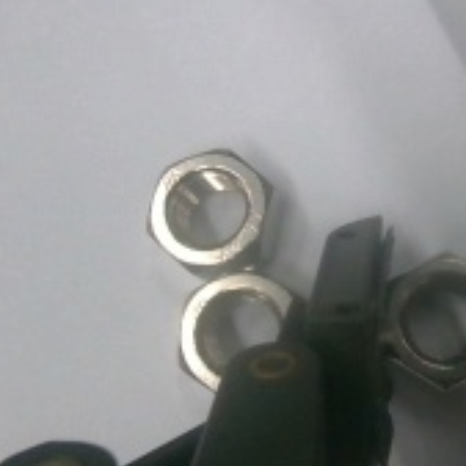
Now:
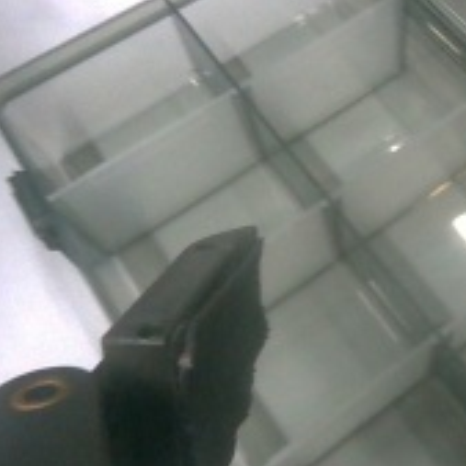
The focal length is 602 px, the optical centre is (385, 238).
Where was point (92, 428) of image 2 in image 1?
on the gripper
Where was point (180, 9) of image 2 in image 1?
out of view
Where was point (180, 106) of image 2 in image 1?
out of view
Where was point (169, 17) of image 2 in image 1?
out of view
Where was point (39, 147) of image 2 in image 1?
out of view
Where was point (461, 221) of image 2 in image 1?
out of view
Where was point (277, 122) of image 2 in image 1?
out of view
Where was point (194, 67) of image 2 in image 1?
out of view
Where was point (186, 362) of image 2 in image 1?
on the gripper
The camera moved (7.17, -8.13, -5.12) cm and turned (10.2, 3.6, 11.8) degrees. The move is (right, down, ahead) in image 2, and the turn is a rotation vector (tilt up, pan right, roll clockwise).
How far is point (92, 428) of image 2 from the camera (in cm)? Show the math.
Same point in image 1: it moves with the camera, so can't triangulate
Estimated depth ≈ 5.9 cm
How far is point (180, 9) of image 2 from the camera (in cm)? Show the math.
Same point in image 1: out of view, so can't triangulate
Estimated depth ≈ 20.2 cm
